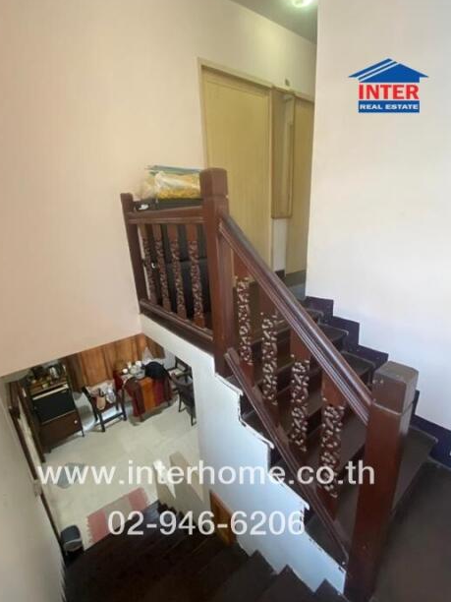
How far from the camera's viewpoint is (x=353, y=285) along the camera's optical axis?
78.9 inches

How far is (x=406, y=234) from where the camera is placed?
1667 mm

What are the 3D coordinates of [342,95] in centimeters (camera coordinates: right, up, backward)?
(75, 131, -185)

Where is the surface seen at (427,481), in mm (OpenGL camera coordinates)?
(1146, -1024, -1566)

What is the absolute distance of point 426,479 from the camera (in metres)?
1.58

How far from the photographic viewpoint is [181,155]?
7.64 ft

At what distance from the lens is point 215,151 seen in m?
2.58

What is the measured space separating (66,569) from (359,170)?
4.30m

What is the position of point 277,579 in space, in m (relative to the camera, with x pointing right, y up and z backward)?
(0.28, -1.50, -1.46)

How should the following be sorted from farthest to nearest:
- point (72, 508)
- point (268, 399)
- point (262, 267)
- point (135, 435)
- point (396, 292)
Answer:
point (135, 435)
point (72, 508)
point (396, 292)
point (268, 399)
point (262, 267)

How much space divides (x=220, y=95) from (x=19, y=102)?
5.20 ft

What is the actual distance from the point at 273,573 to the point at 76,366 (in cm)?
416

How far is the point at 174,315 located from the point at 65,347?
0.83 metres

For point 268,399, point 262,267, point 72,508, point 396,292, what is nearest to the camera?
point 262,267

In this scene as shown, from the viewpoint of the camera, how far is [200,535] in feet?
8.29

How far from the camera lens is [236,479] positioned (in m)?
1.82

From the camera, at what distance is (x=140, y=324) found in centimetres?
234

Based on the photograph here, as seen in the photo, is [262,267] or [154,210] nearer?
[262,267]

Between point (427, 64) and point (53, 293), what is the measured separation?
248 cm

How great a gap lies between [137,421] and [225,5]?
528 centimetres

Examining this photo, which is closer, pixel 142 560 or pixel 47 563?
pixel 47 563

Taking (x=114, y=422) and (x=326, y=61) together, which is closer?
(x=326, y=61)

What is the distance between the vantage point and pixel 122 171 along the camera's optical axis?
203 centimetres
